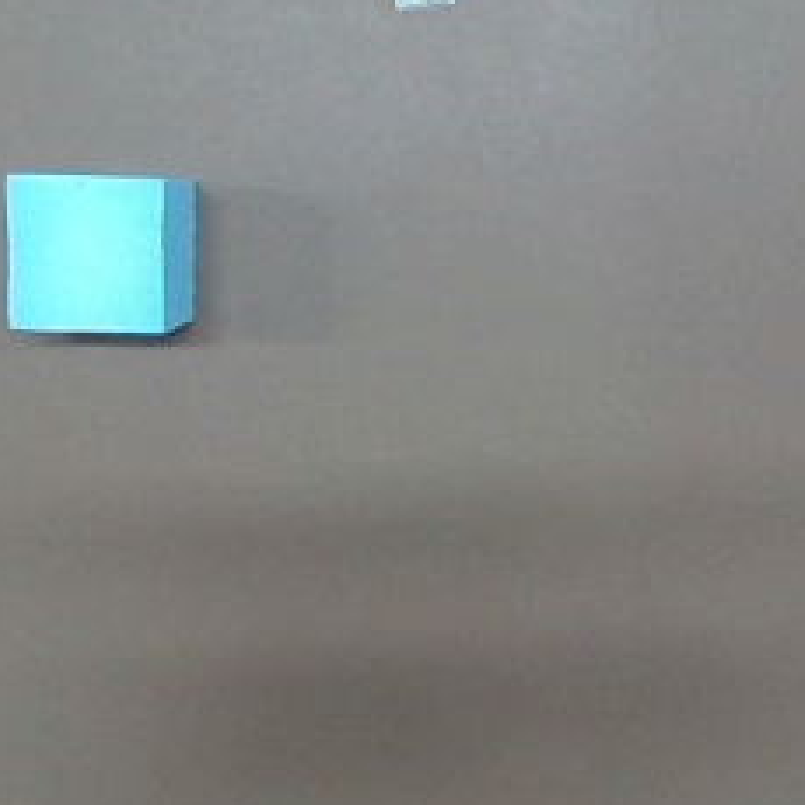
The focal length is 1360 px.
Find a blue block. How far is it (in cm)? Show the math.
Pixel: (96, 239)
Opposite edges: (8, 255), (194, 255)
Span in pixels = 194 - 8 = 186 px
Real span: about 7.2 cm
Depth = focal length * real span / span in pixels = 1360 * 7.2 / 186 = 52.6 cm
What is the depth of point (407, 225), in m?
0.576
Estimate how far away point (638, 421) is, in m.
0.587
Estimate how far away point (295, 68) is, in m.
0.566
